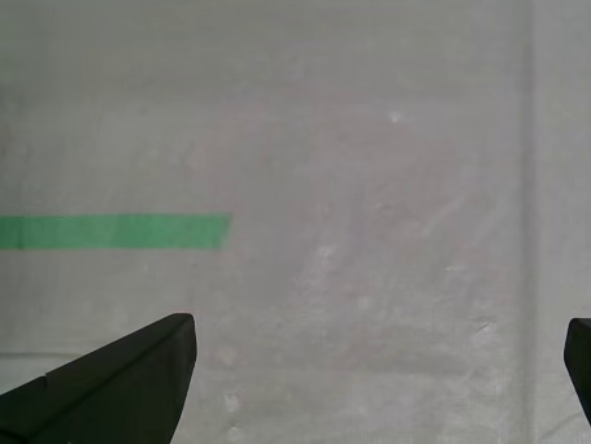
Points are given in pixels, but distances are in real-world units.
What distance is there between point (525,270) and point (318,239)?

Approx. 4.5 in.

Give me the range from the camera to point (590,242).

Approx. 10.1 in.

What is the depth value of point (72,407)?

Approx. 2.6 in.

